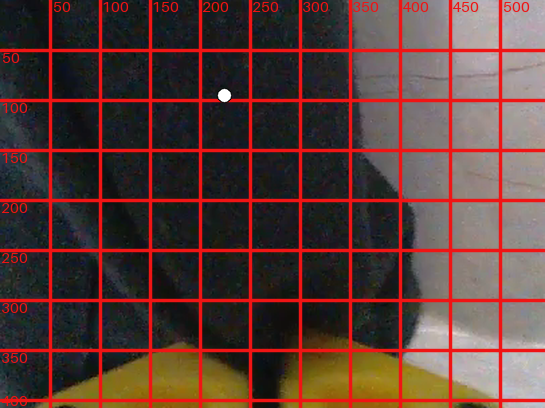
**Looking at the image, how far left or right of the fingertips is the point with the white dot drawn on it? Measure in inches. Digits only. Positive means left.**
0.2

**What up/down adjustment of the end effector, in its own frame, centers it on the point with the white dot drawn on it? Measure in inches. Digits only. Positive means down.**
-1.9

